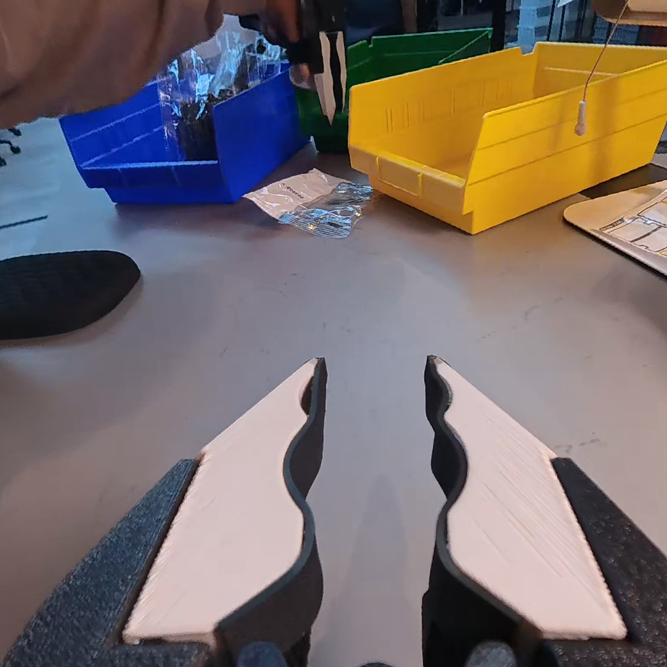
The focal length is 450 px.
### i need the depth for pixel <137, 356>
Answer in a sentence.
It's 361 millimetres away.

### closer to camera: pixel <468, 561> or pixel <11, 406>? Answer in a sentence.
Pretty sure it's pixel <468, 561>.

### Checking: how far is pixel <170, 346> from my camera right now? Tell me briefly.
Around 367 millimetres.

